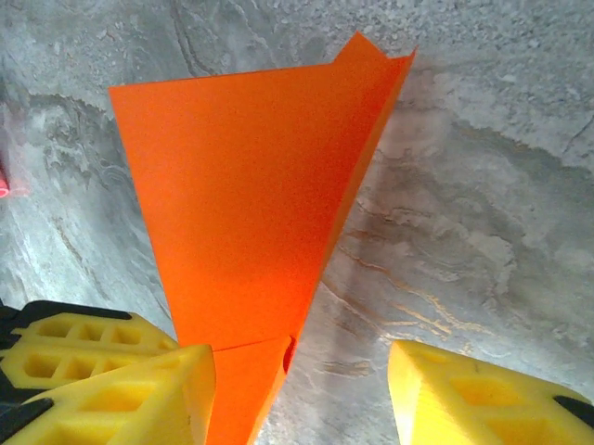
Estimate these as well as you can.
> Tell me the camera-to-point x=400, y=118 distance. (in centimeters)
11.8 cm
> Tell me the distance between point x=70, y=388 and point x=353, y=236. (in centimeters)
9.7 cm
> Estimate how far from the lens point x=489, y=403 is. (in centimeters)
7.2 cm
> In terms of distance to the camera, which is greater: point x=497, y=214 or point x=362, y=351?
point x=362, y=351
